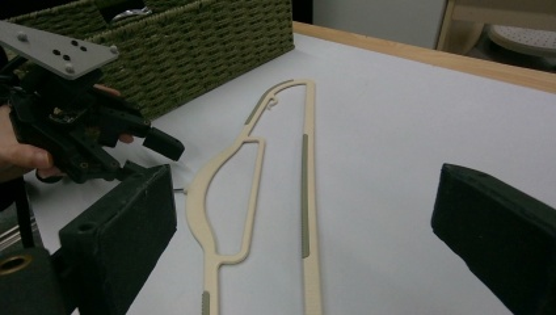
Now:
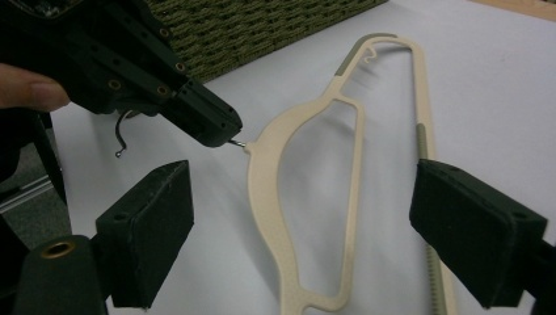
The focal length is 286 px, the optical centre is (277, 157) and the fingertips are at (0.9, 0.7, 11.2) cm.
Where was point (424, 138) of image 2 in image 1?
[306, 142]
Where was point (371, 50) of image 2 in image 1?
[274, 98]
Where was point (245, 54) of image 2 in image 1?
[182, 96]
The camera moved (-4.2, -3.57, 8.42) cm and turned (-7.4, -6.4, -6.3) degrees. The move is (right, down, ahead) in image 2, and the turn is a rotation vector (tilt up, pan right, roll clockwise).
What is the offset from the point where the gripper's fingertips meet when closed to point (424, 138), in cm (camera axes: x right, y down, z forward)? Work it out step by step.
Match in image 1: (306, 142)
Lens distortion: small
Without the rotation = (306, 142) rotated by (7.4, 6.4, 6.3) degrees = (343, 109)
Disparity in x = 343 - 424 = -81 px
Pixels from centre = 343 - 277 = 66 px
Depth = (focal length · move right - pixels from centre · move ahead) / disparity = (286 · (-4.2) - 66 · 8.42) / (-81) = (-1201.2 - 555.72) / (-81) = -1756.92 / (-81) = 21.7 cm
Right of the camera = (x - centre x) · depth / focal length = (424 - 277) · 21.7 / 286 = 11.2 cm
Down from the camera = (y - centre y) · depth / focal length = (138 - 157) · 21.7 / 286 = -1.4 cm
From the fingertips = (right, down, depth) - fingertips = (11.2, -1.4, 21.7) - (0.9, 0.7, 11.2) = (10.3, -2.1, 10.5) cm
Is that point where the fingertips would close? no
